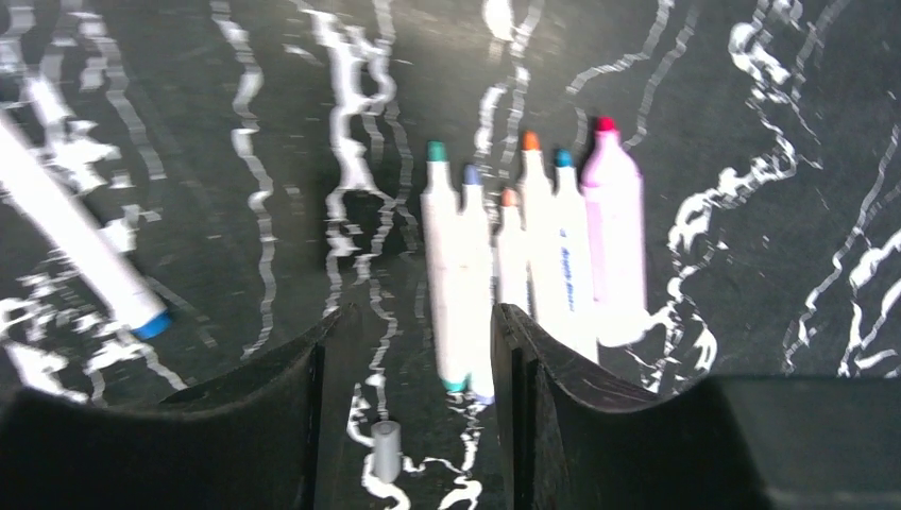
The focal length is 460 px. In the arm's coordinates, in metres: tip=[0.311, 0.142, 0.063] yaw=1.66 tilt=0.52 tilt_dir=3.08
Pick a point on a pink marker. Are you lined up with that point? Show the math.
Pink marker: at (611, 175)
Where the gripper would land: (418, 258)
Offset right in the picture ~ 0.077 m
Offset up in the picture ~ 0.036 m
Picture right, in the arm's axes = (cos(yaw), sin(yaw)) = (cos(1.66), sin(1.66)) = (-0.089, 0.996)
Picture up, in the arm's axes = (-sin(yaw), cos(yaw)) = (-0.996, -0.089)
Move = offset right * picture right + offset up * picture up = 0.077 * (-0.089, 0.996) + 0.036 * (-0.996, -0.089) = (-0.043, 0.073) m
Goal = tip + move = (0.311, 0.142) + (-0.043, 0.073) = (0.268, 0.215) m
Length of the move = sqrt((-0.043)**2 + 0.073**2) = 0.085 m
Lined up (within 0.02 m)? 0.085 >= 0.02, so no
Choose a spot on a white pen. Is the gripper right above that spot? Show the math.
White pen: at (54, 211)
Where the gripper would land: (418, 258)
Offset right in the picture ~ -0.133 m
Offset up in the picture ~ 0.024 m
Picture right, in the arm's axes = (cos(yaw), sin(yaw)) = (cos(1.66), sin(1.66)) = (-0.089, 0.996)
Picture up, in the arm's axes = (-sin(yaw), cos(yaw)) = (-0.996, -0.089)
Move = offset right * picture right + offset up * picture up = -0.133 * (-0.089, 0.996) + 0.024 * (-0.996, -0.089) = (-0.012, -0.135) m
Goal = tip + move = (0.311, 0.142) + (-0.012, -0.135) = (0.299, 0.007) m
Length of the move = sqrt((-0.012)**2 + (-0.135)**2) = 0.136 m
Lined up (within 0.02 m)? 0.136 >= 0.02, so no
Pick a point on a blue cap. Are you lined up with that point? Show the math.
Blue cap: at (160, 321)
Where the gripper would land: (418, 258)
Offset right in the picture ~ -0.104 m
Offset up in the picture ~ -0.021 m
Picture right, in the arm's axes = (cos(yaw), sin(yaw)) = (cos(1.66), sin(1.66)) = (-0.089, 0.996)
Picture up, in the arm's axes = (-sin(yaw), cos(yaw)) = (-0.996, -0.089)
Move = offset right * picture right + offset up * picture up = -0.104 * (-0.089, 0.996) + (-0.021) * (-0.996, -0.089) = (0.030, -0.102) m
Goal = tip + move = (0.311, 0.142) + (0.030, -0.102) = (0.341, 0.040) m
Length of the move = sqrt(0.030**2 + (-0.102)**2) = 0.106 m
Lined up (within 0.02 m)? 0.106 >= 0.02, so no
